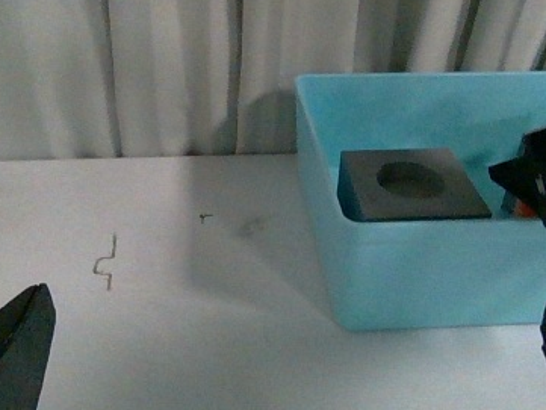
Point <459, 177> — depth? Use centimetres. 46.3 cm or so.
closer one? point <315, 371> / point <445, 65> The closer one is point <315, 371>.
From this vantage point, how far off is point <148, 121>? Use centimetres. Looks like 60.4 cm.
What's the distance to point <129, 189> from the camera position? Use centimetres. It's about 58.0 cm away.
What's the depth of point <94, 71> in this frame? Use centimetres. Maybe 56.7 cm.
Could you work out the distance between point <459, 177> and point <148, 121>? Use centimetres. Approximately 30.7 cm.
What's the z-distance of point <142, 121> from the camera? Use centimetres. It's roughly 60.3 cm from the lens.
